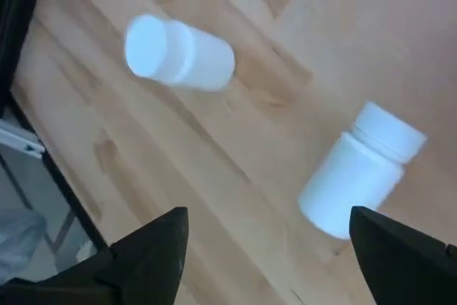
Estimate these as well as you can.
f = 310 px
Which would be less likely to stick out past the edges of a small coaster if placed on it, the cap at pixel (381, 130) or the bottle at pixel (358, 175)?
the cap
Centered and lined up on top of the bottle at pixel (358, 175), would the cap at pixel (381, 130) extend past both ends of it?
no
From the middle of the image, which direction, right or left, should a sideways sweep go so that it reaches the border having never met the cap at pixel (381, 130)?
left
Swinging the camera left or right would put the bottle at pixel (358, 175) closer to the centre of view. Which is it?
right
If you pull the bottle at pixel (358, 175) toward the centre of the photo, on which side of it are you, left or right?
left
